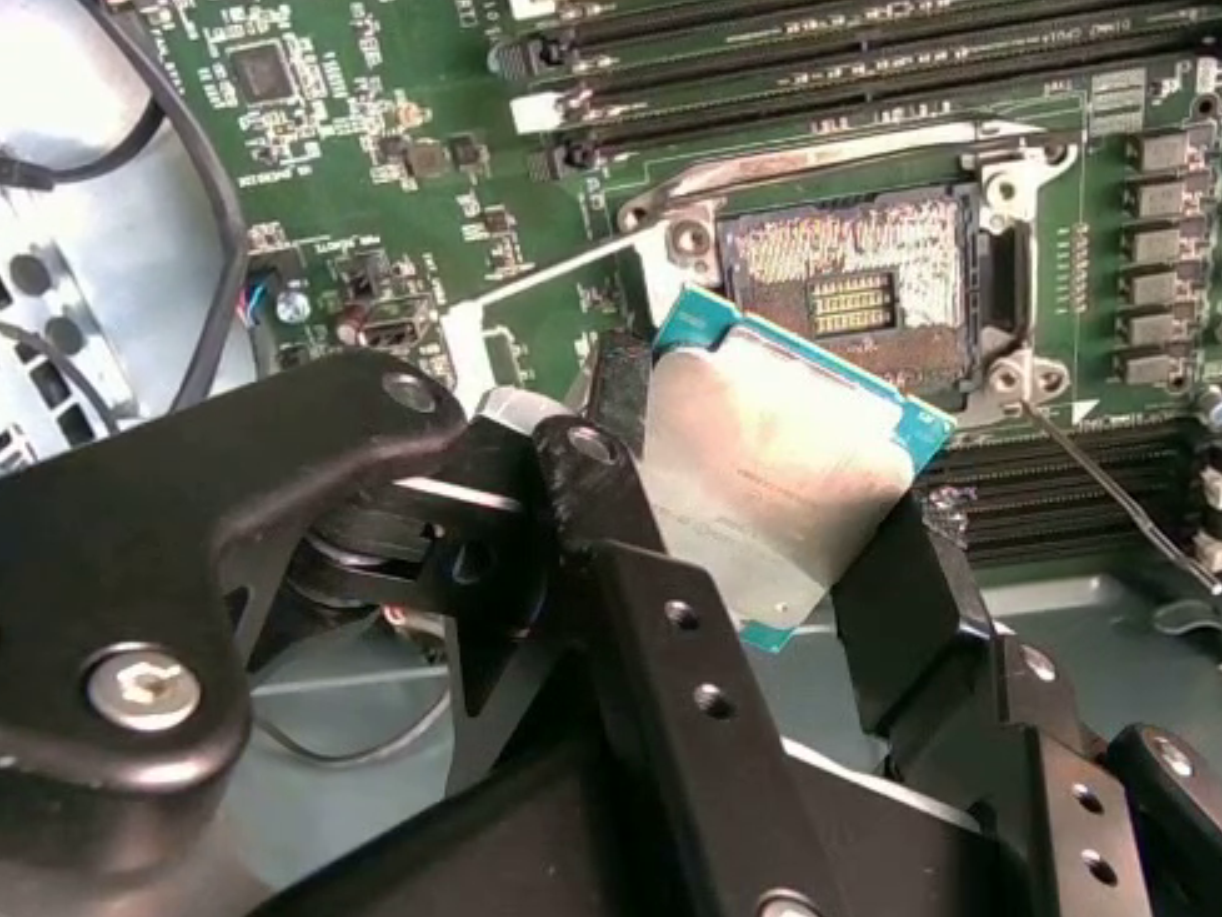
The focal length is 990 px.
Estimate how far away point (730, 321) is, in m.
0.14
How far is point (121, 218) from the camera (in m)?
0.24
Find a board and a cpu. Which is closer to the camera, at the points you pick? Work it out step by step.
Board: pixel (403, 73), depth ≈ 21.2 cm
Cpu: pixel (763, 485), depth ≈ 14.6 cm
Compare the depths: 14.6 < 21.2
Closer: cpu
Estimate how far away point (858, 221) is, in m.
0.23
